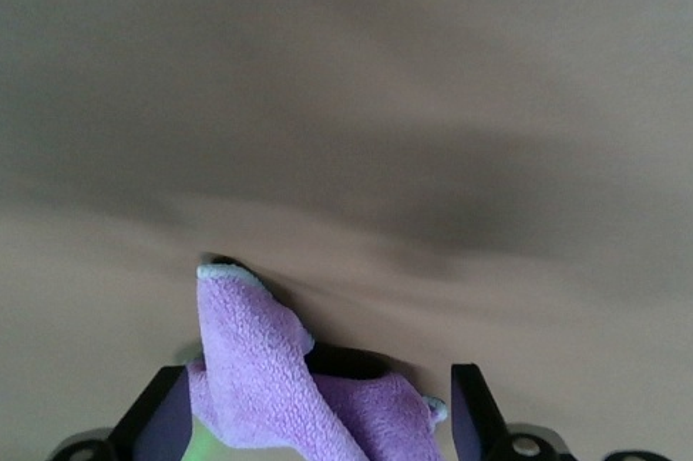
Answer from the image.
- Is the purple cloth at 258,397 less than 1 inch from the gripper's fingertips?
- No.
